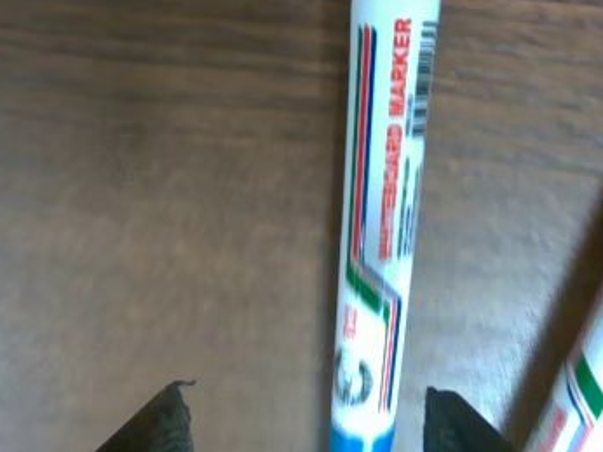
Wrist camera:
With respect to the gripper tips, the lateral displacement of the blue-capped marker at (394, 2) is 14 mm to the right.
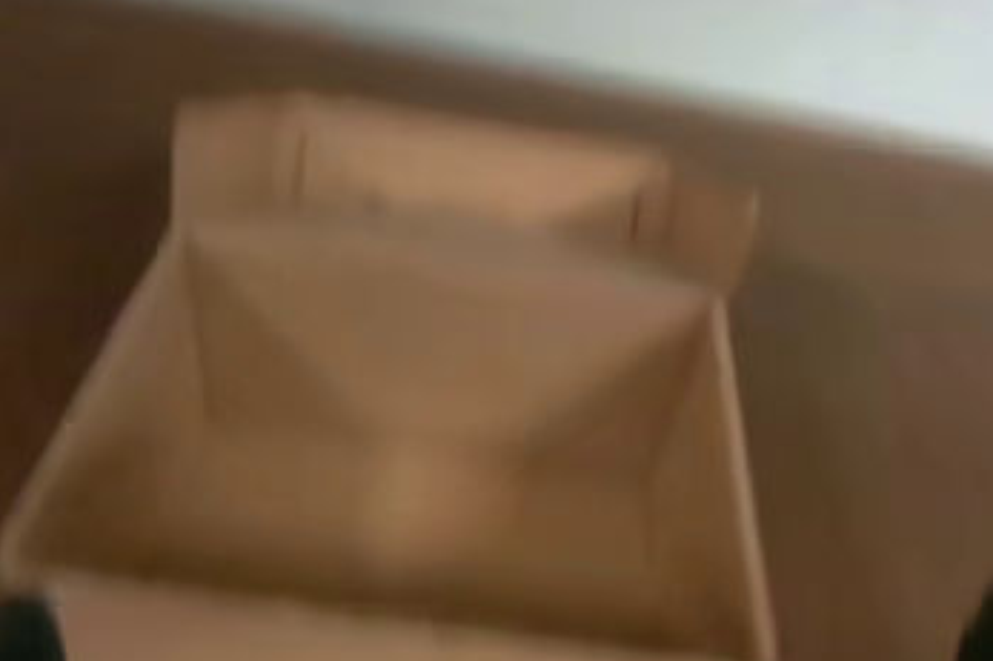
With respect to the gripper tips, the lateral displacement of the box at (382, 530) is 56 mm to the left.
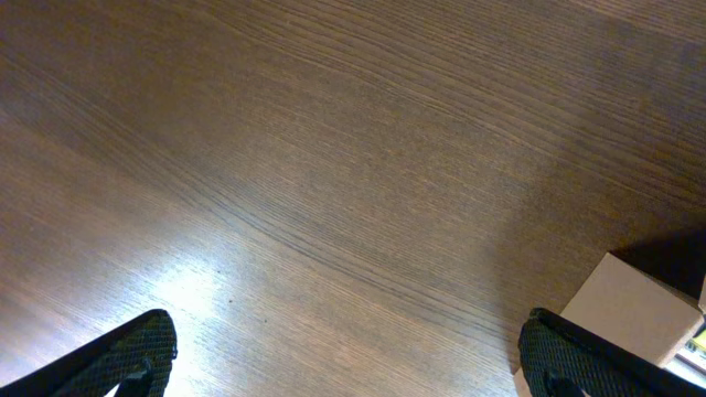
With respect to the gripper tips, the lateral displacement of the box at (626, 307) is 175 mm to the right.
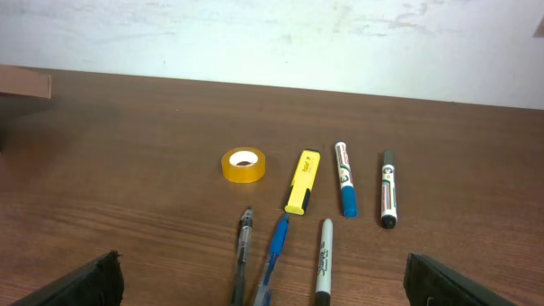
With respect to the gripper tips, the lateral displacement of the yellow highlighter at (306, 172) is 48 mm to the right.
